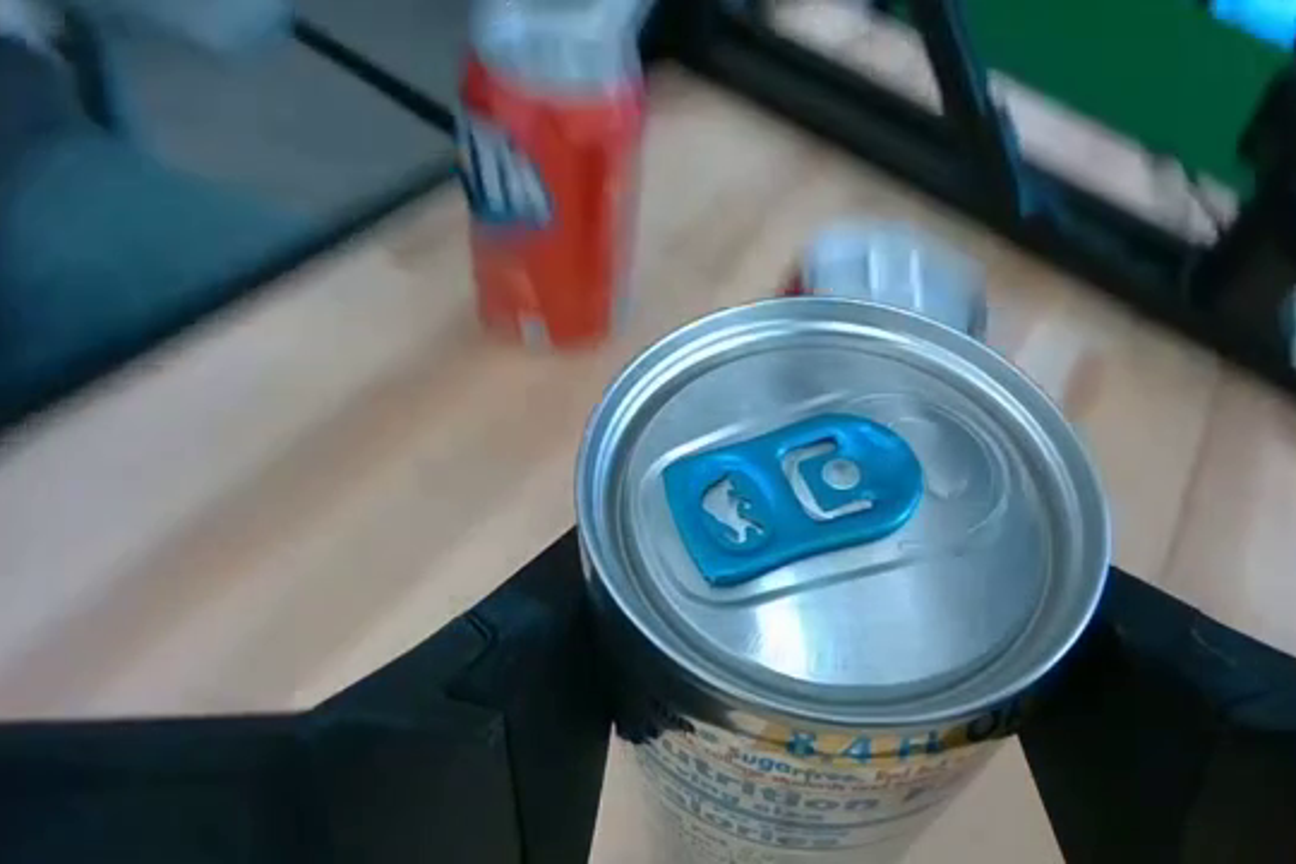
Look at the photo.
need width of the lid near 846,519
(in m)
About 0.054 m.

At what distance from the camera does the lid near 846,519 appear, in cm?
Looks like 7.9 cm.

